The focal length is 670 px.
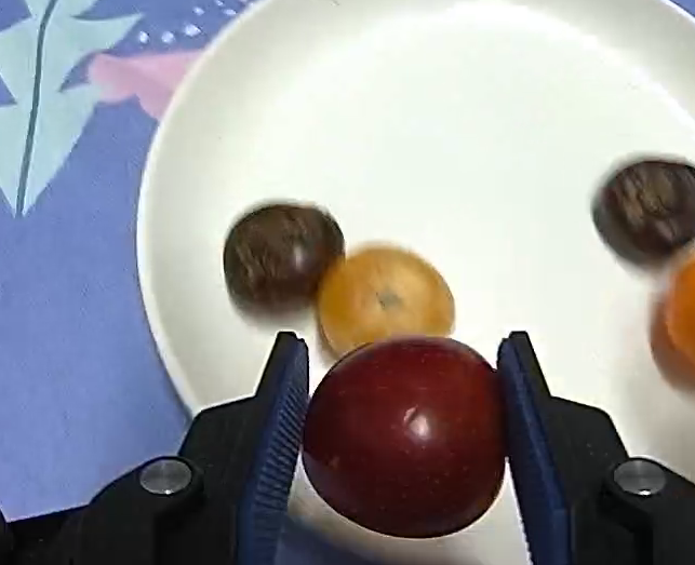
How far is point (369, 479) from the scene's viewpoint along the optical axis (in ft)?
0.360

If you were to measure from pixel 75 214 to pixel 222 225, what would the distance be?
73 millimetres

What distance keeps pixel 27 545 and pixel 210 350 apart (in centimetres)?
14.1

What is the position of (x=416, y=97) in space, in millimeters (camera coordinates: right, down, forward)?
(28, -76, 266)

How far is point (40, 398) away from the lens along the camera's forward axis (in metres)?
0.233

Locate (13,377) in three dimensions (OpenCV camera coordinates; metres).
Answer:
(-0.131, 0.041, 0.237)

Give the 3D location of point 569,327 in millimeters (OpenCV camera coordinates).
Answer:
(79, 18, 229)

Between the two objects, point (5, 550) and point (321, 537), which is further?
point (321, 537)

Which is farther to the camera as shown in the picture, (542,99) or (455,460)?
(542,99)

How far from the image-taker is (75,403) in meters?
0.233

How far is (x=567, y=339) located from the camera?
0.227m

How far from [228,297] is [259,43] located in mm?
104

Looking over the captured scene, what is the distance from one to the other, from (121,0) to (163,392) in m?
0.202

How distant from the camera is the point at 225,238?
238mm

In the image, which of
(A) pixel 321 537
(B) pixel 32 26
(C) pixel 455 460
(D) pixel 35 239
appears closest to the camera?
(C) pixel 455 460

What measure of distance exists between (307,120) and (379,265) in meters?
0.087

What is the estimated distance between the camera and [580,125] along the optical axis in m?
0.258

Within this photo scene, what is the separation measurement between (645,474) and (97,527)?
0.068m

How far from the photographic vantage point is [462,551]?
18.2 centimetres

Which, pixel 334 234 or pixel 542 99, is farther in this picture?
pixel 542 99

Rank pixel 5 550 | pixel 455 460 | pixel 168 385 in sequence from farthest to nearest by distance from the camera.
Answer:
1. pixel 168 385
2. pixel 455 460
3. pixel 5 550

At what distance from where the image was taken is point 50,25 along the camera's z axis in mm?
300

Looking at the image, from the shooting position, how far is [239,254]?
0.711ft
